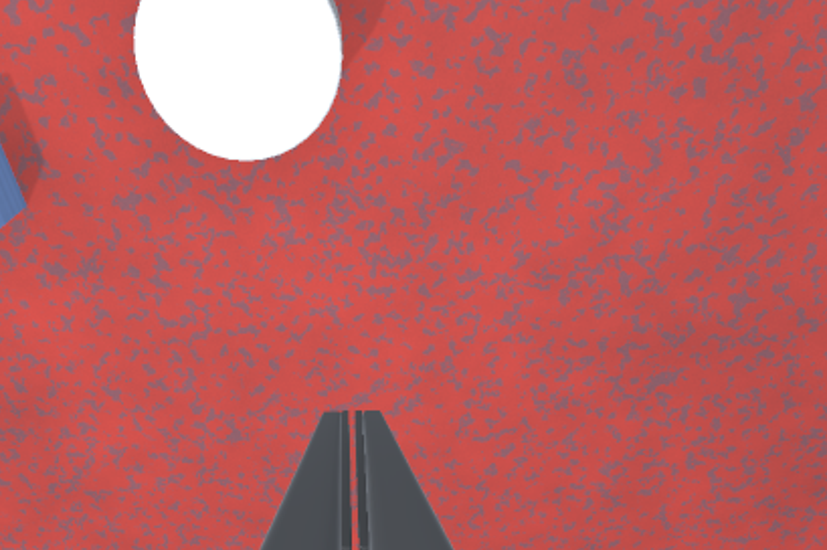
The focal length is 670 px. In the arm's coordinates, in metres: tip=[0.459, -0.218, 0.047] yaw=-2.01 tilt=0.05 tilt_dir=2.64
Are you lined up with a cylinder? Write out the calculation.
Cylinder: at (239, 47)
Where the gripper would land: (346, 168)
Offset right in the picture: about -0.028 m
Offset up in the picture: about 0.044 m
Picture right, in the arm's axes = (cos(yaw), sin(yaw)) = (cos(-2.01), sin(-2.01)) = (-0.425, -0.905)
Picture up, in the arm's axes = (-sin(yaw), cos(yaw)) = (0.905, -0.425)
Move = offset right * picture right + offset up * picture up = -0.028 * (-0.425, -0.905) + 0.044 * (0.905, -0.425) = (0.052, 0.007) m
New position = tip + move = (0.459, -0.218) + (0.052, 0.007) = (0.511, -0.211) m
Length of the move = sqrt(0.052^2 + 0.007^2) = 0.052 m
Lined up (within 0.02 m)? 0.052 >= 0.02, so no
